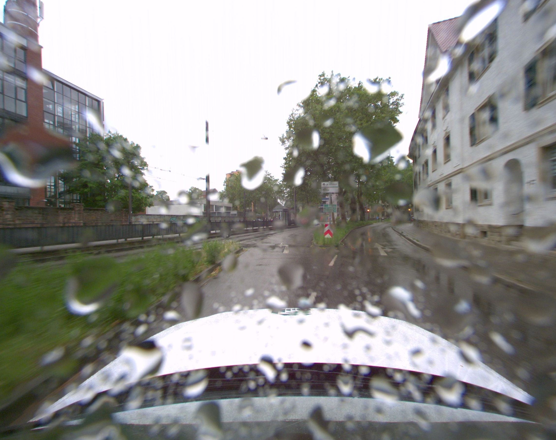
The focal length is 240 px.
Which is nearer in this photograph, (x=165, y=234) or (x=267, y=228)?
(x=165, y=234)

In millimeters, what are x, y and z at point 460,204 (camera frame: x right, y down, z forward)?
(10447, -859, 13144)

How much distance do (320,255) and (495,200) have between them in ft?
27.3

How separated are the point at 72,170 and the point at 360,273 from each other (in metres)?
31.3

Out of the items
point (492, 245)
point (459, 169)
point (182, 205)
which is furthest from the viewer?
point (182, 205)

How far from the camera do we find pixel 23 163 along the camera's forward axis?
22.4 m

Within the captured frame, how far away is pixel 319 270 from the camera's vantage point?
13.3 m

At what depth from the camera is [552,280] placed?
182 inches

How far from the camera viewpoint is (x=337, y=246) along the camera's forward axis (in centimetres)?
1313

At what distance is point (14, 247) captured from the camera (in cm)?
842

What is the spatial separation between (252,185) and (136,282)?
2395 inches

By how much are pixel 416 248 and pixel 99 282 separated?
12.0 meters

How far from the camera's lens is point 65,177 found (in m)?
27.8

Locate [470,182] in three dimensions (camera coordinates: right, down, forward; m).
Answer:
(10.17, -1.94, 12.09)

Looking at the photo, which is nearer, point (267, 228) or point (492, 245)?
point (492, 245)

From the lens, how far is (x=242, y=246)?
38.0 ft

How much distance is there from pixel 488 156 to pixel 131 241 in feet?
56.9

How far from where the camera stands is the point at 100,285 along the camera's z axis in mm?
4234

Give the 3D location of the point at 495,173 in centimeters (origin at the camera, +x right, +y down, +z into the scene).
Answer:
(927, -195, 969)

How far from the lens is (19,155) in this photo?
21.6 m

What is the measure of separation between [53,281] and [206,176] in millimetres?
15847

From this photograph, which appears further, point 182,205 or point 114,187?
point 182,205

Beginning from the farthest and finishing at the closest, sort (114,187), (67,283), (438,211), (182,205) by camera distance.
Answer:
1. (182,205)
2. (114,187)
3. (438,211)
4. (67,283)
